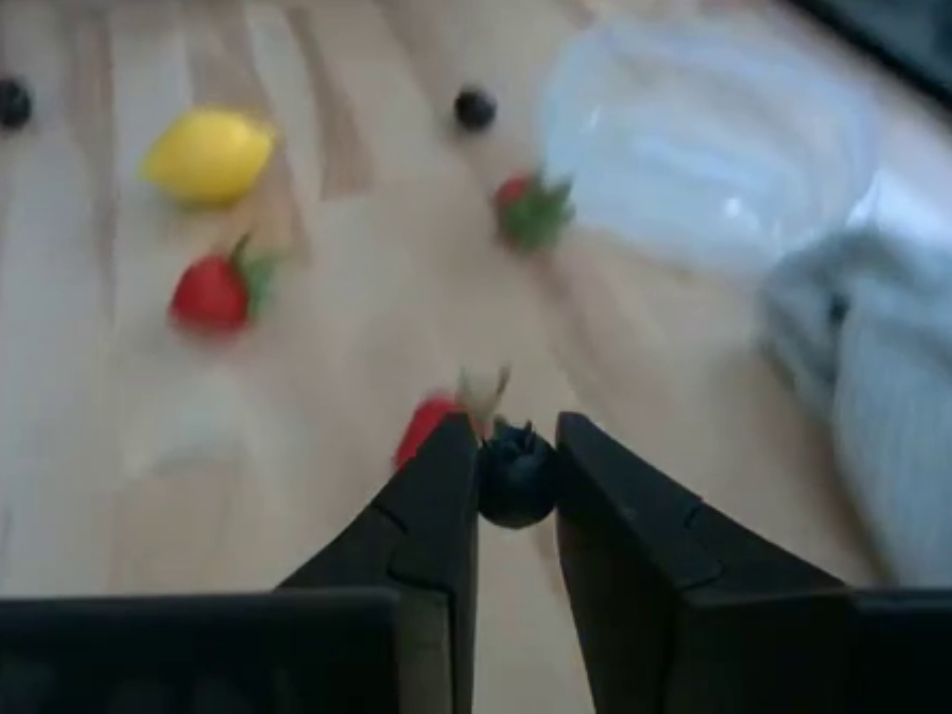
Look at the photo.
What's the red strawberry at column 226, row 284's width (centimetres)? 3.8 cm
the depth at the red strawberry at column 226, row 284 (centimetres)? 27.5 cm
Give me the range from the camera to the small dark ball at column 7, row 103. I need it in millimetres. 359 mm
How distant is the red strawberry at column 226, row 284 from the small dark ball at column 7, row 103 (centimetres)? 19.3 cm
